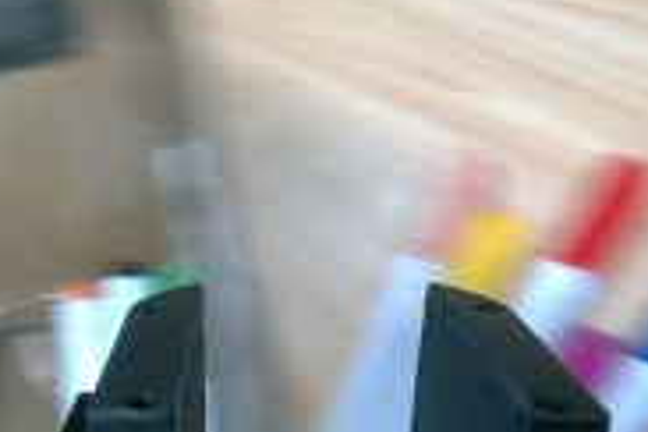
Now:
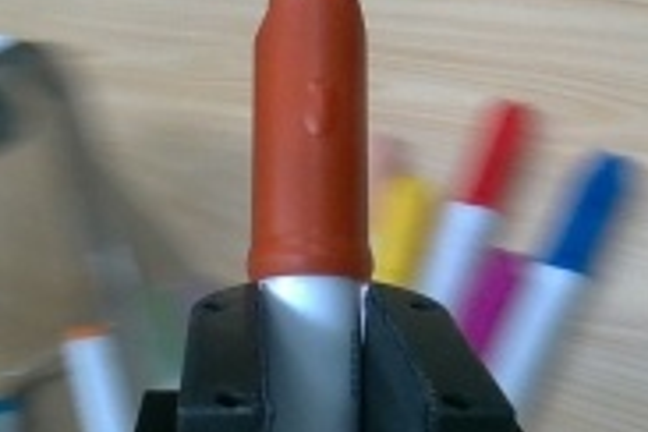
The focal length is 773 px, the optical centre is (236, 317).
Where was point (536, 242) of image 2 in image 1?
[635, 327]
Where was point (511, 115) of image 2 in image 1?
[632, 172]
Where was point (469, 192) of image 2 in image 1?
[568, 250]
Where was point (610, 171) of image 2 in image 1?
out of view
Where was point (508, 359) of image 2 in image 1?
out of view
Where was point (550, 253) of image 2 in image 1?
out of view
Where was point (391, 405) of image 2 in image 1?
on the gripper
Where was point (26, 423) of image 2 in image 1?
out of view
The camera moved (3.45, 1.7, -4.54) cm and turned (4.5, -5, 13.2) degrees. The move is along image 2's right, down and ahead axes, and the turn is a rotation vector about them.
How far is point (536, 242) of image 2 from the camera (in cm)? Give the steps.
In image 1: (635, 327)
Lens distortion: small
With the camera's turn undone = (635, 327) rotated by (-4.5, 5, -13.2) degrees = (722, 285)
Disparity in x = 722 − 536 = 186 px
Pixels from centre = 722 − 236 = 486 px
Depth = (focal length × move right − pixels from centre × move ahead) ÷ disparity = (773 × 3.45 − 486 × (-4.54)) ÷ 186 = (2666.85 − (-2206.44)) ÷ 186 = 4873.29 ÷ 186 = 26.2 cm
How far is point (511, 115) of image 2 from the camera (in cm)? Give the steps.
In image 1: (632, 172)
Lens distortion: small
With the camera's turn undone = (632, 172) rotated by (-4.5, 5, -13.2) degrees = (674, 131)
Disparity in x = 674 − 511 = 163 px
Pixels from centre = 674 − 236 = 438 px
Depth = (focal length × move right − pixels from centre × move ahead) ÷ disparity = (773 × 3.45 − 438 × (-4.54)) ÷ 163 = (2666.85 − (-1988.52)) ÷ 163 = 4655.37 ÷ 163 = 28.6 cm
